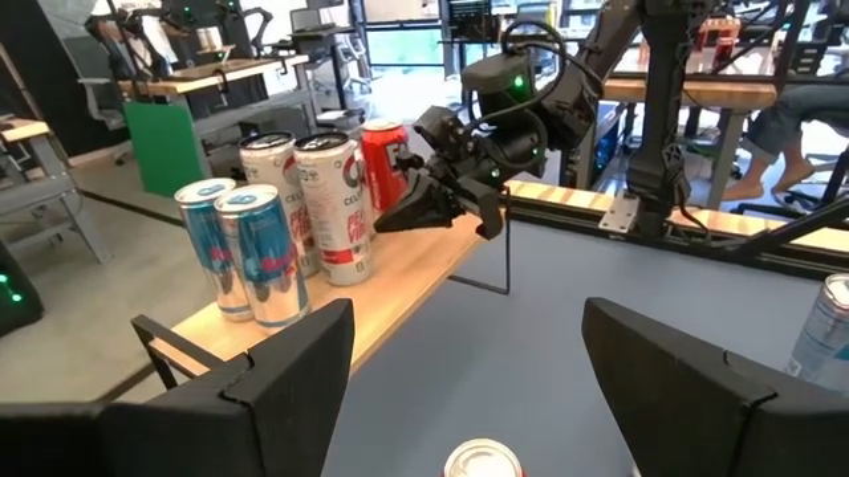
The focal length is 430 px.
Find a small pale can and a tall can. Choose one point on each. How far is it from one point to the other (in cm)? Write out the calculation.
Small pale can: pixel (482, 457), depth ≈ 30.2 cm
Tall can: pixel (248, 207), depth ≈ 33.4 cm
Gap across the image ≈ 25.3 cm
Depth gap = 33.4 − 30.2 = 3.2 cm
Total distance = √(gap across the image² + depth gap²) = √(25.3² + 3.2²) = 25.5 cm
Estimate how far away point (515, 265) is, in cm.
72.6
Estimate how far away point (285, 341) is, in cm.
7.9
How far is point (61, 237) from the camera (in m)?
2.332
